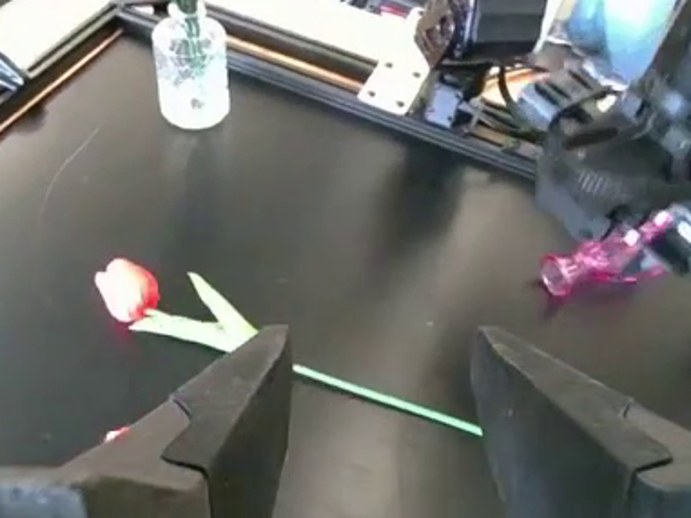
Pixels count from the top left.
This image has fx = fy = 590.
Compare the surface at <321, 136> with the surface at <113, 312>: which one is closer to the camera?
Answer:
Looks like the surface at <113, 312>.
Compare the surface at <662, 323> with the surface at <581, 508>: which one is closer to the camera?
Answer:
Looks like the surface at <581, 508>.
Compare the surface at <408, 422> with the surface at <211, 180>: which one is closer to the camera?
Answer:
Looks like the surface at <408, 422>.
